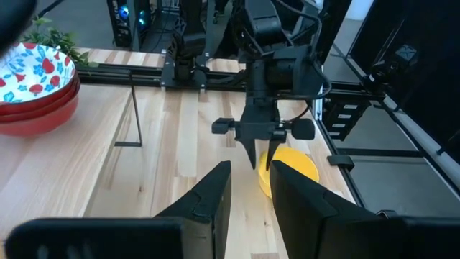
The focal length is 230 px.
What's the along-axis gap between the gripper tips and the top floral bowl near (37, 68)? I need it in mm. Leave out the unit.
217
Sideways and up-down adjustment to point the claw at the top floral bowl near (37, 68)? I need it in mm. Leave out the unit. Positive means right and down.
[-267, -30]
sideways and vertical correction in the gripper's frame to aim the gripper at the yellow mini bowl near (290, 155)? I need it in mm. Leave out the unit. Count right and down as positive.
[111, 159]
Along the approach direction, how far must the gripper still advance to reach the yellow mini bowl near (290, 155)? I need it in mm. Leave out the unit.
346
